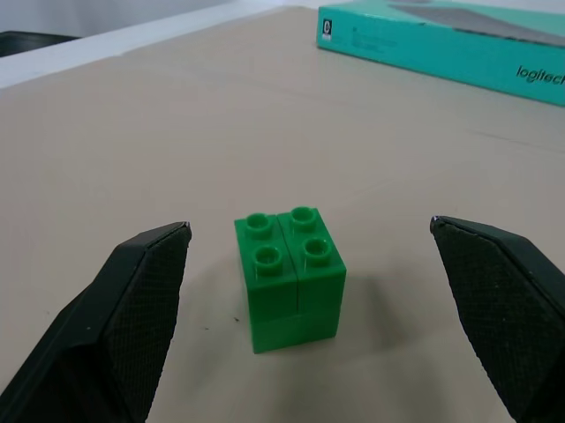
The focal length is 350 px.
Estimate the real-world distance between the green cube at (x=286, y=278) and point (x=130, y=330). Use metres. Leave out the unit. 0.050
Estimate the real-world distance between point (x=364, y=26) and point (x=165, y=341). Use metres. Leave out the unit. 0.373
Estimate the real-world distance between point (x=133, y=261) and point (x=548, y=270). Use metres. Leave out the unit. 0.081
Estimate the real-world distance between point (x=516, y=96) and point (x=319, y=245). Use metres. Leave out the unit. 0.309
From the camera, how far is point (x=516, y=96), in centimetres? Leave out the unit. 31.6
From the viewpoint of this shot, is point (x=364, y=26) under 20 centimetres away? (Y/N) N
